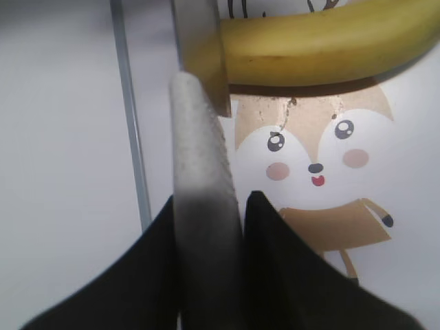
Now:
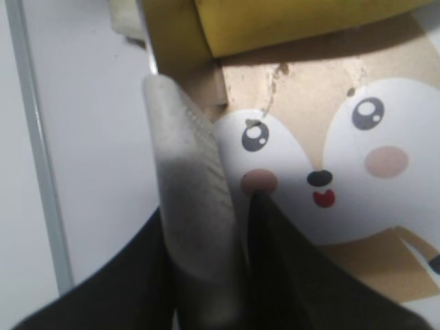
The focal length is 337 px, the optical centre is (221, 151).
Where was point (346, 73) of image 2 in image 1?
[331, 105]
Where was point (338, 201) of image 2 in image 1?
[326, 182]
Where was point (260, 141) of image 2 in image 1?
[279, 145]
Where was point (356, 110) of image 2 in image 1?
[337, 127]
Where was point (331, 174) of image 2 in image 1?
[322, 166]
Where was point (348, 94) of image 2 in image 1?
[332, 117]
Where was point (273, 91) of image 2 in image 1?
[287, 115]
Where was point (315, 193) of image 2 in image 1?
[312, 177]
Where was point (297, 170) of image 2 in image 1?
[302, 163]
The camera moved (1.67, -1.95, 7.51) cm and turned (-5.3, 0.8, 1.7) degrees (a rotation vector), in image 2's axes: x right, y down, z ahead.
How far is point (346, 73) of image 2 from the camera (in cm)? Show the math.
Match in image 1: (331, 105)
Lens distortion: small
Without the rotation = (331, 105) rotated by (5.3, -0.8, -1.7) degrees = (326, 70)
Parallax in x = 326 − 346 = -20 px
Pixels from centre = 326 − 221 = 105 px
Depth = (focal length × move right − pixels from centre × move ahead) ÷ parallax = (337 × 1.67 − 105 × 7.51) ÷ (-20) = (562.79 − 788.55) ÷ (-20) = -225.76 ÷ (-20) = 11.3 cm
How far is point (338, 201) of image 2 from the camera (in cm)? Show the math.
Match in image 1: (326, 182)
Lens distortion: small
Without the rotation = (326, 182) rotated by (5.3, -0.8, -1.7) degrees = (321, 148)
Parallax in y = 148 − 201 = -53 px
Pixels from centre = 148 − 151 = -3 px
Depth = (focal length × move down − pixels from centre × move ahead) ÷ parallax = (337 × (-1.95) − (-3) × 7.51) ÷ (-53) = (-657.15 − (-22.53)) ÷ (-53) = -634.62 ÷ (-53) = 12.0 cm
